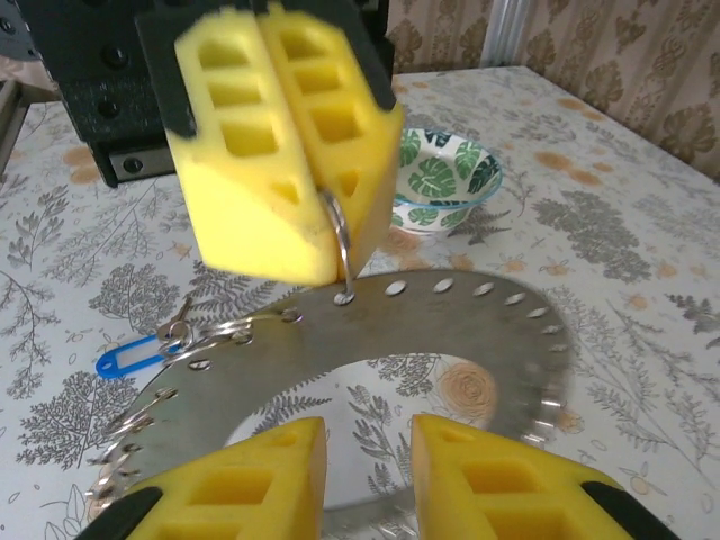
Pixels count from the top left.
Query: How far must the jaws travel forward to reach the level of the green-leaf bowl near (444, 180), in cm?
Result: 33.3 cm ahead.
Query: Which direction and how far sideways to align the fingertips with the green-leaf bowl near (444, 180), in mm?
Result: 77 mm right, approximately.
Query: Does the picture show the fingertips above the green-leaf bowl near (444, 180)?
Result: No.
